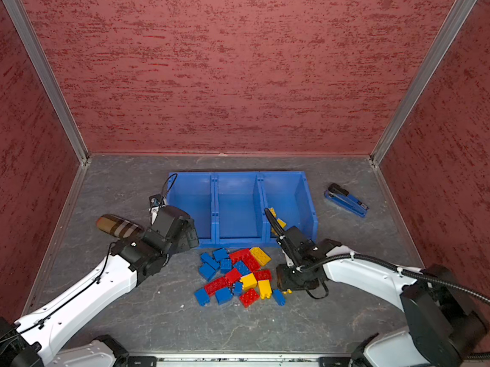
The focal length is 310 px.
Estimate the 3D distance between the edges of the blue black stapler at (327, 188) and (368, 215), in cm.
15.9
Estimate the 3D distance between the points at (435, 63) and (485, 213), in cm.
47.3
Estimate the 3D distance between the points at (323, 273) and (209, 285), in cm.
36.3
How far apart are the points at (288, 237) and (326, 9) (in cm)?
62.4
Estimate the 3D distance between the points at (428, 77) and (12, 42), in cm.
124.1
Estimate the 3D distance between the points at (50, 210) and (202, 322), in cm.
63.8
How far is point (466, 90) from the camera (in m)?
0.832
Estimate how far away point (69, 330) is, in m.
0.455
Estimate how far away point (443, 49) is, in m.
0.906
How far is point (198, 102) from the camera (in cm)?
107.2
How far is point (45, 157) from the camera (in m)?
1.018
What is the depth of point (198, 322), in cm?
84.0
